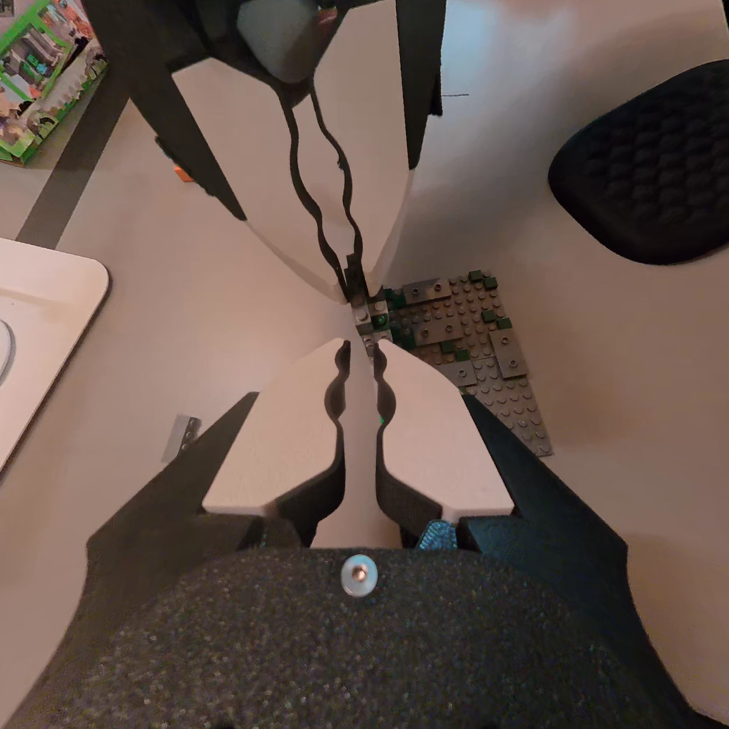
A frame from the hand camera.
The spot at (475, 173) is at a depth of 25.1 cm.
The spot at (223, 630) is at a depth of 4.3 cm.
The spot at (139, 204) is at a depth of 28.2 cm.
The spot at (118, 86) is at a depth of 33.8 cm.
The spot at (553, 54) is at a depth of 28.0 cm.
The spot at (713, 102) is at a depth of 22.0 cm.
